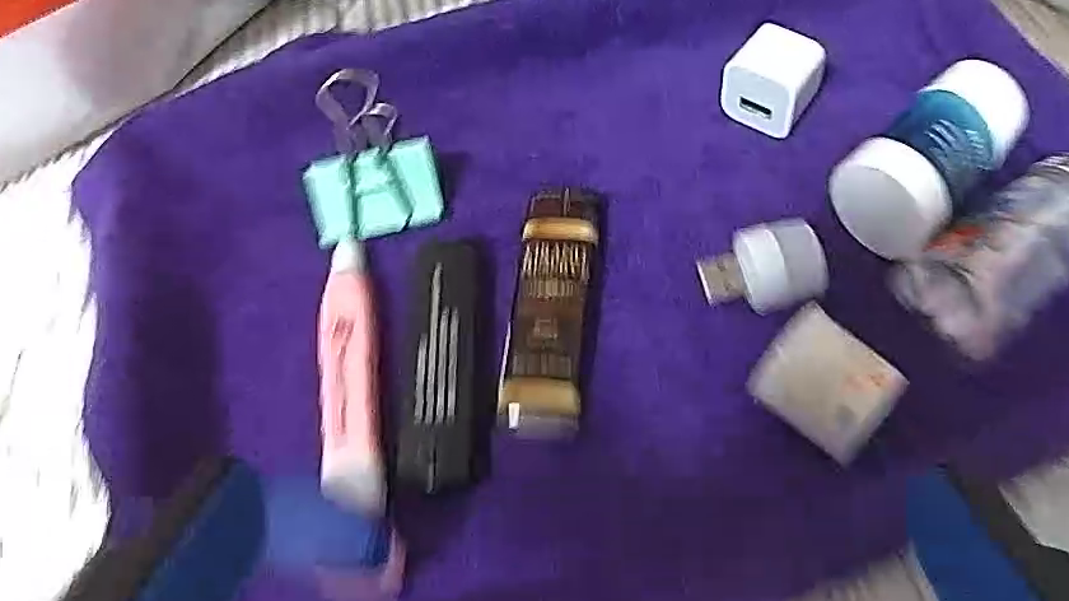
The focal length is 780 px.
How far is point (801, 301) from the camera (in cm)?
23.0
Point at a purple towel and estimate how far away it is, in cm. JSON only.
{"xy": [681, 513], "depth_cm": 19.4}
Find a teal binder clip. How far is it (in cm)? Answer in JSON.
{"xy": [378, 186], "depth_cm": 24.8}
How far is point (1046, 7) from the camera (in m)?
0.326
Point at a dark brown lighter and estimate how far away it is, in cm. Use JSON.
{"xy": [561, 226], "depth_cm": 23.8}
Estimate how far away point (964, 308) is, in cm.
19.9
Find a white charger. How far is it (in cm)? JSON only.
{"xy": [774, 77], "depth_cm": 25.5}
